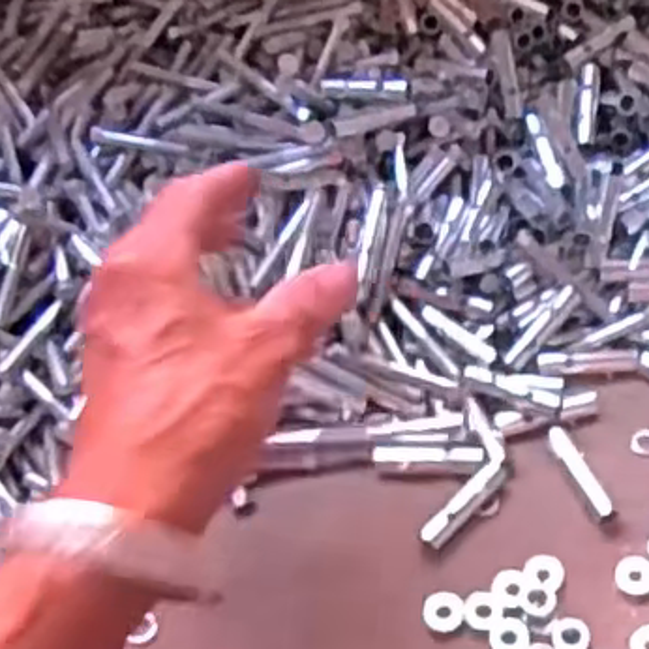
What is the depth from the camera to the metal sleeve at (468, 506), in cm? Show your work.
Opposite edges: (503, 464), (423, 544)
True span across the view ≈ 4.5 cm
Span in pixels = sqrt((503 - 423)^2 + (544 - 464)^2) = 113 px
Focal length ≈ 1100 px
Depth = focal length * true span / span in pixels = 1100 * 4.5 / 113 = 43.8 cm
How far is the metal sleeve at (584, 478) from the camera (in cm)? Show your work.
Opposite edges: (550, 427), (611, 519)
True span across the view ≈ 4.4 cm
Span in pixels = sqrt((611 - 550)^2 + (519 - 427)^2) = 110 px
Depth = focal length * true span / span in pixels = 1100 * 4.4 / 110 = 44.0 cm
